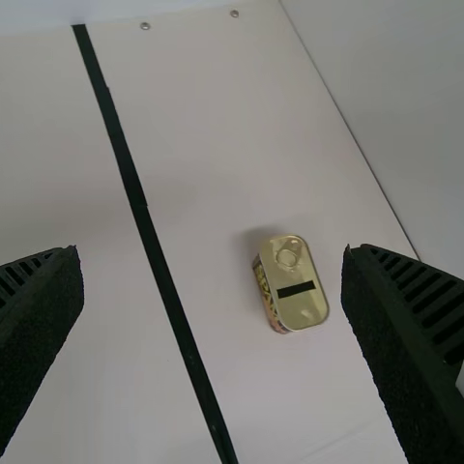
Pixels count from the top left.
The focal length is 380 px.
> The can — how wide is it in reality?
6.2 centimeters.
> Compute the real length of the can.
9.8 centimeters.
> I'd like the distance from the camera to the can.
39.5 centimeters.
